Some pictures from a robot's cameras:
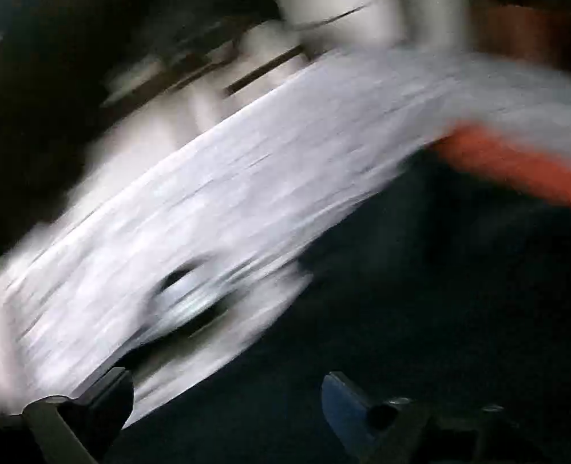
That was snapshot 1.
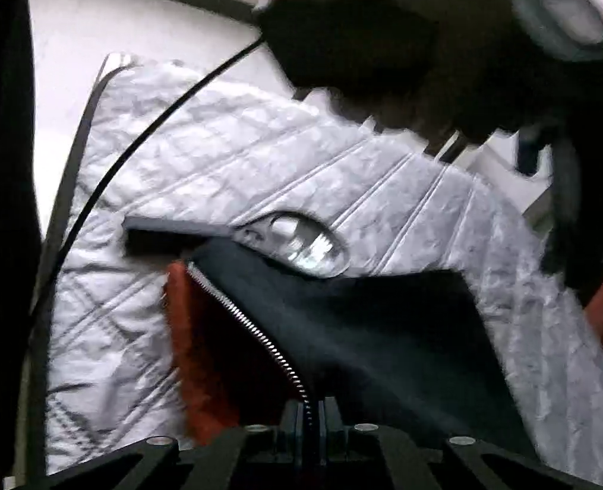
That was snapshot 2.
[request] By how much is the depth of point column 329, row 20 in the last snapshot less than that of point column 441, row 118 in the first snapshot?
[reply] 262 mm
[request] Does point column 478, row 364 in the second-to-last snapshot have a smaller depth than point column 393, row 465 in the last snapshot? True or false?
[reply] False
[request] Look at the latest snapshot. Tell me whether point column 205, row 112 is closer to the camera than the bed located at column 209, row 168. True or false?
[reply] False
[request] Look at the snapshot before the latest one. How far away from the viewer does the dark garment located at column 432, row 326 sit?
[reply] About 232 mm
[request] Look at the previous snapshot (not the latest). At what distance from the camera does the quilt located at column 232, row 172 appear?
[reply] About 423 mm
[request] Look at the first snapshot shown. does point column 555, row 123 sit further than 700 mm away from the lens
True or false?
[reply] False
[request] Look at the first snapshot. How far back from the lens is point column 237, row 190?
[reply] About 396 mm
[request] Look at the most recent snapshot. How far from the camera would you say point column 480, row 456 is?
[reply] About 73 mm
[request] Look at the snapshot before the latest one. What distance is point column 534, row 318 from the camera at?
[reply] About 214 mm
